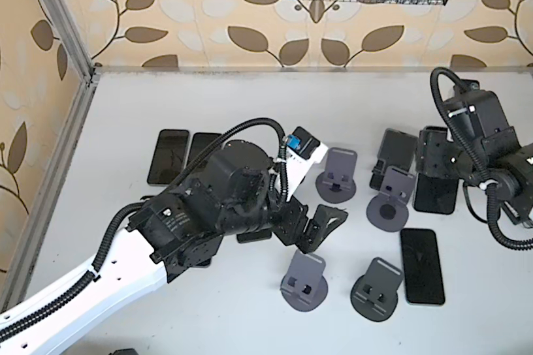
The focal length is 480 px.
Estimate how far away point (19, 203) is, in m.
0.995
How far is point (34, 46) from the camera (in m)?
1.056
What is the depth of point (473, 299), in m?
0.860
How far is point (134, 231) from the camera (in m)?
0.505
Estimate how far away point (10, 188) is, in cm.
95.8
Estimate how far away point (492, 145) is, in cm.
58.1
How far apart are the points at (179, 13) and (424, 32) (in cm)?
59.6
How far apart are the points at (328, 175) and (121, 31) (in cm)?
62.9
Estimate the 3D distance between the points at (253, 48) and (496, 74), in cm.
62.1
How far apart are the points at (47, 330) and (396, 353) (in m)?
0.604
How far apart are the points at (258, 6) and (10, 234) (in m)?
0.711
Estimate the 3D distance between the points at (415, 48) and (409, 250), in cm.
52.7
